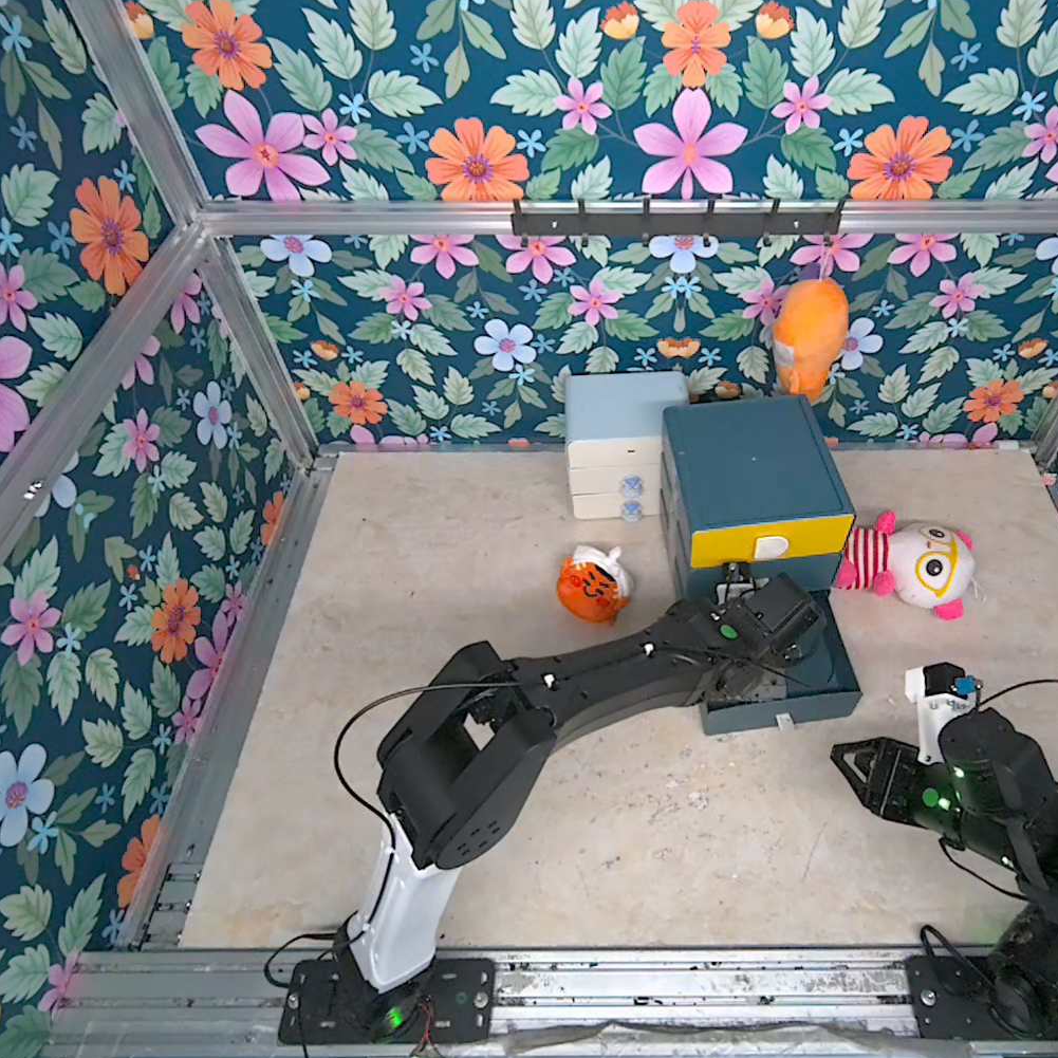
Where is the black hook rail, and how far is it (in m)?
(581, 223), 0.938 m
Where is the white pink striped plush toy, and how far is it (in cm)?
(933, 567), 99.1 cm
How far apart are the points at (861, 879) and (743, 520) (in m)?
0.41
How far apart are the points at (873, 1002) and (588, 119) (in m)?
0.98
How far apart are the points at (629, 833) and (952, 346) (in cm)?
80.6
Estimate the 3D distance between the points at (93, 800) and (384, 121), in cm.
79.9
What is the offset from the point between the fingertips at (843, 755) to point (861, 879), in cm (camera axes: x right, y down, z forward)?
3.3, 14.9, 5.1
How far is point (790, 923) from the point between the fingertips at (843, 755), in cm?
18.9
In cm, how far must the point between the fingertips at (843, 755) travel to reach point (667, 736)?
22.6
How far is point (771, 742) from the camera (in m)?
0.92
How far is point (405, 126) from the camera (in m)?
0.88
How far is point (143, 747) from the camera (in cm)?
89.2
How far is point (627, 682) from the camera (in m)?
0.57
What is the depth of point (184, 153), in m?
0.90
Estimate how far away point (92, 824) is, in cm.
80.5
